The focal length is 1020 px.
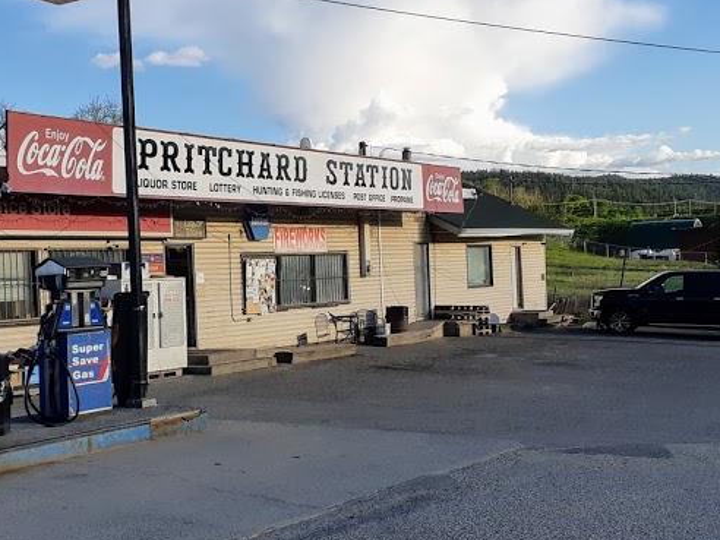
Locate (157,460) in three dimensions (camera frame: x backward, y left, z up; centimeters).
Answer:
(-1003, 202, -190)

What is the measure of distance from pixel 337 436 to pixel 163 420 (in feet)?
6.48

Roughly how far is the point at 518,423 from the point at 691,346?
12.7m

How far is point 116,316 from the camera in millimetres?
12392

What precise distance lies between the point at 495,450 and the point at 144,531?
4.54 meters

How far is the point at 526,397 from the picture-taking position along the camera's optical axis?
50.3ft

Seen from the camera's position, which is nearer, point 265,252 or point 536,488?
point 536,488

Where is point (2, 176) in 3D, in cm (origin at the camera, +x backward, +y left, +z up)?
(-1453, 527, 139)

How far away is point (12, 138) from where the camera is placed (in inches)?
553

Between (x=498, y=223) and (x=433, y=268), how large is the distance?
104 inches

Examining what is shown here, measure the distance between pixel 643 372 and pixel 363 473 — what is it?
1050 cm

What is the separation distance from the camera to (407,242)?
1061 inches

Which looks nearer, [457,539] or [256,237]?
[457,539]

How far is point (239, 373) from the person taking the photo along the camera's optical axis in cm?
1865

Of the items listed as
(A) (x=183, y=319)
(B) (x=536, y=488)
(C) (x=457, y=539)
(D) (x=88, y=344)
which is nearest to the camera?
(C) (x=457, y=539)

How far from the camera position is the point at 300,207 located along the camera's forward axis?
2185 centimetres

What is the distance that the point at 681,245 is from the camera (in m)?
83.6

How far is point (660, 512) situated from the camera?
8071 mm

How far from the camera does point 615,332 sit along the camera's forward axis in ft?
90.7

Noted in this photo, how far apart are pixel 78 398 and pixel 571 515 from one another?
5713 millimetres

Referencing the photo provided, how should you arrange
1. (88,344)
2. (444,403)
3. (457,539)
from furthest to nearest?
(444,403) > (88,344) > (457,539)

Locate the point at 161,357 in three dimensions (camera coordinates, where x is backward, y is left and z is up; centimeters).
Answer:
(-1791, 352, -157)

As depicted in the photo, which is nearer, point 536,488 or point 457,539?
point 457,539
